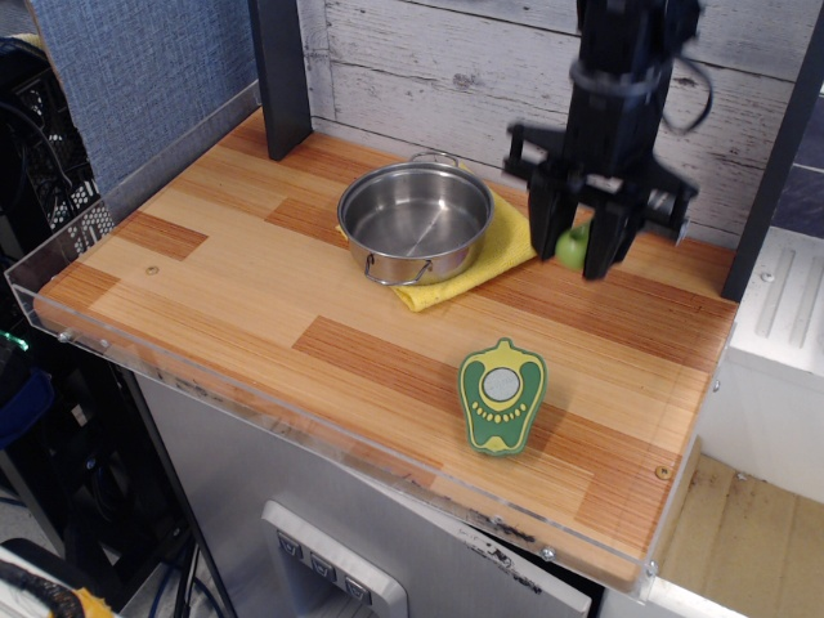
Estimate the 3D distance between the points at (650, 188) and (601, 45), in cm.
7.0
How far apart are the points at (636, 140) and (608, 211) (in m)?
0.04
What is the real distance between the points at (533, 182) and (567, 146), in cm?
2.9
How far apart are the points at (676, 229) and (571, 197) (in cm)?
5.8
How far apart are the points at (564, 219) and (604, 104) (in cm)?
8.2
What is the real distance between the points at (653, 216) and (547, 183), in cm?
5.5
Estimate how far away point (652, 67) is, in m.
0.36
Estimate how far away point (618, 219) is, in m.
0.38
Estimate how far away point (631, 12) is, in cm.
32.9
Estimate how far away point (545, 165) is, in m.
0.41
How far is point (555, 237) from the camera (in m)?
0.43
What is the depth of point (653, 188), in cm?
36.9
